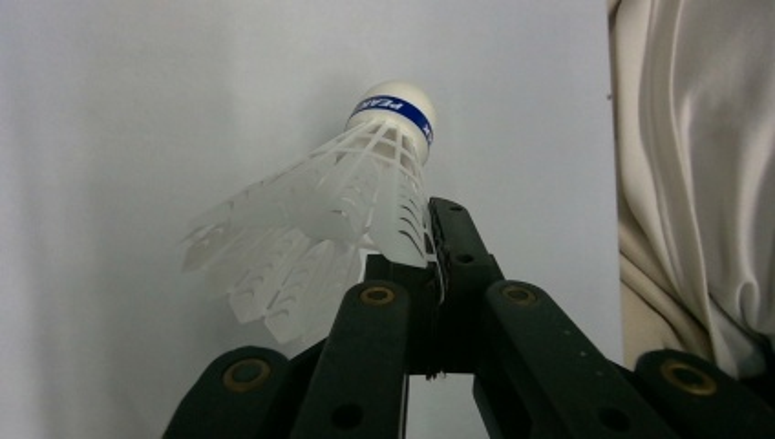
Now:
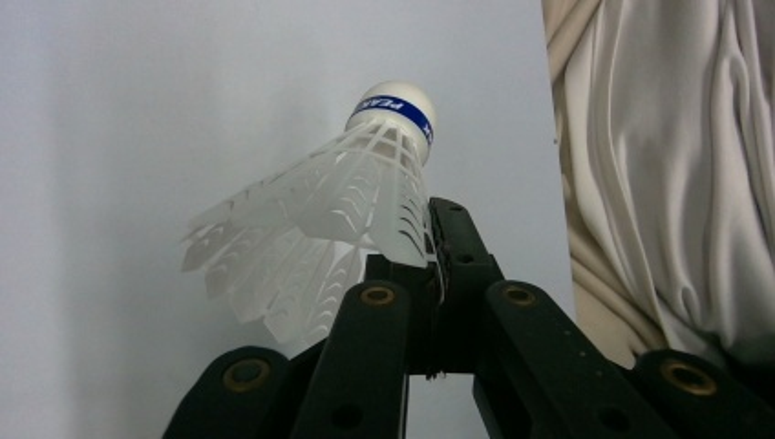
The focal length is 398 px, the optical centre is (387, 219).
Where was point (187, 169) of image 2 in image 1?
[124, 116]
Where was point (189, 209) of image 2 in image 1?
[127, 172]
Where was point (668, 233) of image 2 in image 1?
[735, 219]
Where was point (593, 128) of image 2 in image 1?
[649, 88]
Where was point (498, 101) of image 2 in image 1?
[545, 42]
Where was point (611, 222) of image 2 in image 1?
[662, 203]
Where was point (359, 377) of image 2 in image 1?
on the gripper
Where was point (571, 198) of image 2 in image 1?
[613, 173]
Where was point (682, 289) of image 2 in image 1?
[743, 286]
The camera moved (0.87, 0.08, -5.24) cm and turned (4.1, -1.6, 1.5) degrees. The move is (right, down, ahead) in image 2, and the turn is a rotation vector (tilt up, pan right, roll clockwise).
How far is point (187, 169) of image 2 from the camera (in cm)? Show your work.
Match in image 1: (124, 116)
Lens distortion: small
Corrected for the turn = (124, 116) rotated by (-4.1, 1.6, -1.5) degrees = (141, 154)
Shift in x = 141 − 187 = -46 px
Pixels from centre = 141 − 387 = -246 px
Depth = (focal length × move right − pixels from centre × move ahead) ÷ shift = (398 × 0.87 − (-246) × (-5.24)) ÷ (-46) = (346.26 − 1289.04) ÷ (-46) = -942.78 ÷ (-46) = 20.5 cm
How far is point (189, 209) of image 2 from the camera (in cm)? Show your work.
Match in image 1: (127, 172)
Lens distortion: small
Corrected for the turn = (127, 172) rotated by (-4.1, 1.6, -1.5) degrees = (143, 208)
Shift in x = 143 − 189 = -46 px
Pixels from centre = 143 − 387 = -244 px
Depth = (focal length × move right − pixels from centre × move ahead) ÷ shift = (398 × 0.87 − (-244) × (-5.24)) ÷ (-46) = (346.26 − 1278.56) ÷ (-46) = -932.3 ÷ (-46) = 20.3 cm
